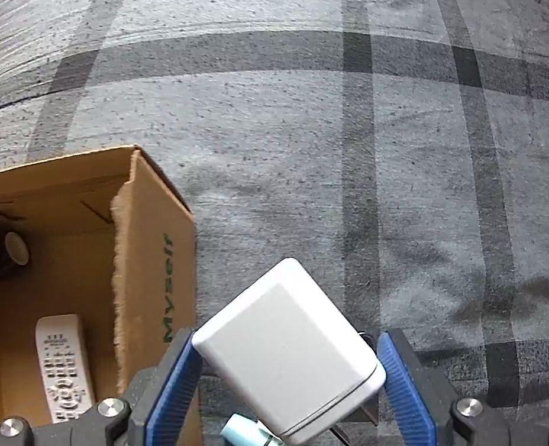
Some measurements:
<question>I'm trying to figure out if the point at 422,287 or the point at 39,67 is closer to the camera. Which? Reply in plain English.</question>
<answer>the point at 422,287</answer>
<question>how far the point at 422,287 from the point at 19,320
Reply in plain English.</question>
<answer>They're about 35.1 cm apart.</answer>
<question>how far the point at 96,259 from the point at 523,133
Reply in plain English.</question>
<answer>Just about 40.6 cm.</answer>
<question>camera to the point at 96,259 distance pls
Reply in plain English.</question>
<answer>Roughly 27.9 cm.</answer>
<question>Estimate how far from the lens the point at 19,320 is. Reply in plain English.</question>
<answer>It's 26.9 cm away.</answer>
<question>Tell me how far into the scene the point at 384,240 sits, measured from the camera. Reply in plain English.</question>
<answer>27.0 cm or so.</answer>
